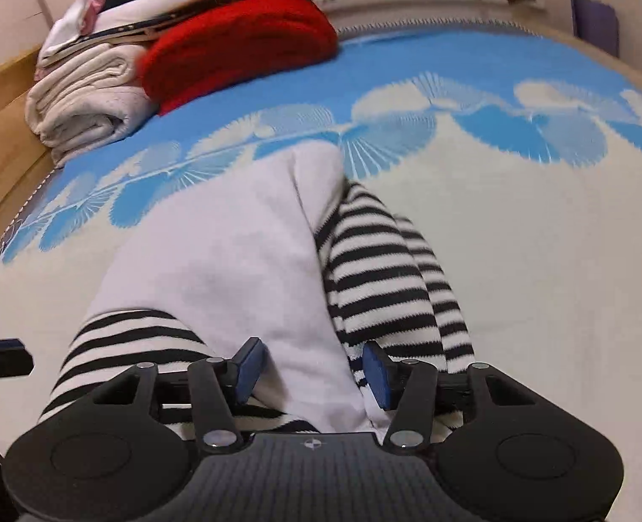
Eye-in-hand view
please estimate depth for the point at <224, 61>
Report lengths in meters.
Around 0.738 m
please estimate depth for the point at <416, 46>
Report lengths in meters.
Around 0.716 m
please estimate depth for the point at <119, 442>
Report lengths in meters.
Around 0.045 m
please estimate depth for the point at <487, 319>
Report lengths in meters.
Around 0.203 m
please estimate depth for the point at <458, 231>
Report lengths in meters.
Around 0.263 m
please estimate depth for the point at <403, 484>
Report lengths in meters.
Around 0.043 m
